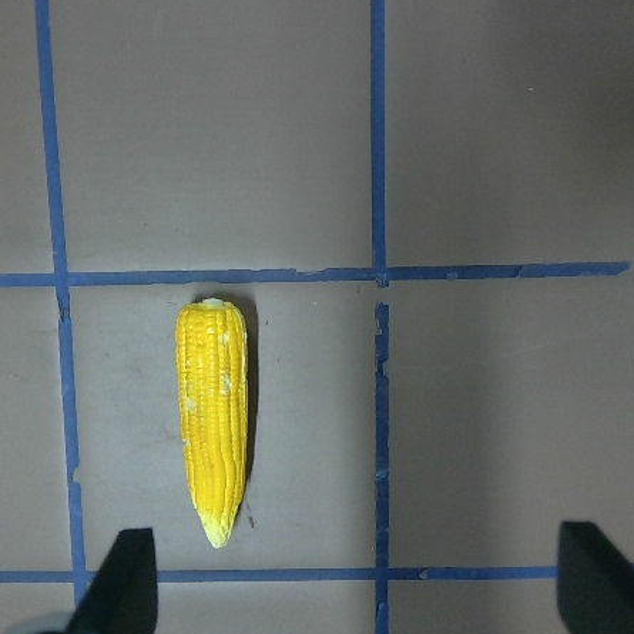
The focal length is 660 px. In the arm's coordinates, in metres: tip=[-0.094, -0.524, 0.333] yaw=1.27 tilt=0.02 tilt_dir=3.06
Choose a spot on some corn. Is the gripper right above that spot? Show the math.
Corn: pixel (208, 326)
Going straight down, the gripper lands at: (322, 341)
Error right in the picture ~ -0.078 m
Error up in the picture ~ 0.018 m
Picture right, in the arm's axes = (cos(yaw), sin(yaw)) = (cos(1.27), sin(1.27)) = (0.296, 0.955)
Picture up, in the arm's axes = (-sin(yaw), cos(yaw)) = (-0.955, 0.296)
Move = error right * picture right + error up * picture up = -0.078 * (0.296, 0.955) + 0.018 * (-0.955, 0.296) = (-0.040, -0.069) m
Goal = tip + move = (-0.094, -0.524) + (-0.040, -0.069) = (-0.134, -0.593) m
Length of the move = sqrt((-0.040)**2 + (-0.069)**2) = 0.080 m
Lined up (within 0.02 m)? 0.080 >= 0.02, so no
